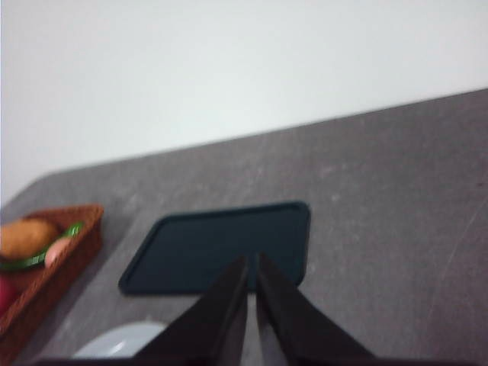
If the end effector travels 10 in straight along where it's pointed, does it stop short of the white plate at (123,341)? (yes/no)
no
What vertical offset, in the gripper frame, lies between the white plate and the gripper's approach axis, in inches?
down by 9.8 in
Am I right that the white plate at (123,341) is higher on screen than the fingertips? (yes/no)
no
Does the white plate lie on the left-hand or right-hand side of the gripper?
left
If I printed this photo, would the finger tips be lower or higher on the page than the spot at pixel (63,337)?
higher
